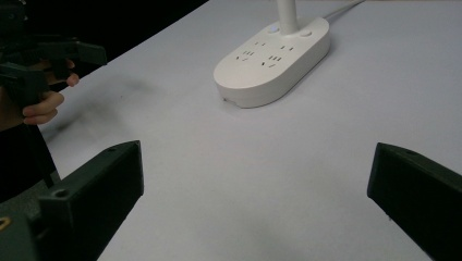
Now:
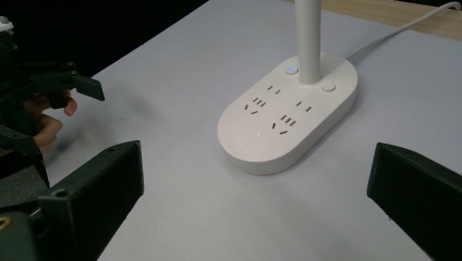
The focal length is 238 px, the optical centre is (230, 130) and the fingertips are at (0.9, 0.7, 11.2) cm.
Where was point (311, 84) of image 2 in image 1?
[290, 33]
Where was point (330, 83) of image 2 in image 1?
[307, 30]
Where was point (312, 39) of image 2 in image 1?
out of view
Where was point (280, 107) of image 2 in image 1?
[267, 52]
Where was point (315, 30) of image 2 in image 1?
out of view
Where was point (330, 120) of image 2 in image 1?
[311, 55]
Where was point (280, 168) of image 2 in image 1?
[273, 95]
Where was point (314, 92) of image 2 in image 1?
[294, 39]
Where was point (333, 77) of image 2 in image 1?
[309, 27]
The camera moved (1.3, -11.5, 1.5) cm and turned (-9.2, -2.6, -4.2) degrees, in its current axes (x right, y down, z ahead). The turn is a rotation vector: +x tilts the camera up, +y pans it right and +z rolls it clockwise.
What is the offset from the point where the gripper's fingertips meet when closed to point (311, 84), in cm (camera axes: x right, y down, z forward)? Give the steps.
Match in image 1: (290, 33)
Lens distortion: small
Without the rotation = (290, 33) rotated by (9.2, 2.6, 4.2) degrees = (316, -11)
Parallax in y = -11 - 84 = -95 px
Pixels from centre = -11 - 130 = -141 px
Depth = (focal length * move down - pixels from centre * move ahead) / parallax = (238 * (-11.5) - (-141) * 1.5) / (-95) = (-2737 - (-211.5)) / (-95) = -2525.5 / (-95) = 26.6 cm
Right of the camera = (x - centre x) * depth / focal length = (311 - 230) * 26.6 / 238 = 9.1 cm
Down from the camera = (y - centre y) * depth / focal length = (84 - 130) * 26.6 / 238 = -5.1 cm
From the fingertips = (right, down, depth) - fingertips = (9.1, -5.1, 26.6) - (0.9, 0.7, 11.2) = (8.2, -5.8, 15.4) cm
If I closed now, would that point be between the fingertips? no
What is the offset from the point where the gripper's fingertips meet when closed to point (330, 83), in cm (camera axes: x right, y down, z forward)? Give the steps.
Match in image 1: (307, 30)
Lens distortion: small
Without the rotation = (307, 30) rotated by (9.2, 2.6, 4.2) degrees = (336, -14)
Parallax in y = -14 - 83 = -97 px
Pixels from centre = -14 - 130 = -144 px
Depth = (focal length * move down - pixels from centre * move ahead) / parallax = (238 * (-11.5) - (-144) * 1.5) / (-97) = (-2737 - (-216)) / (-97) = -2521 / (-97) = 26.0 cm
Right of the camera = (x - centre x) * depth / focal length = (330 - 230) * 26.0 / 238 = 10.9 cm
Down from the camera = (y - centre y) * depth / focal length = (83 - 130) * 26.0 / 238 = -5.1 cm
From the fingertips = (right, down, depth) - fingertips = (10.9, -5.1, 26.0) - (0.9, 0.7, 11.2) = (10.0, -5.8, 14.8) cm
If I closed now, would that point be between the fingertips? no
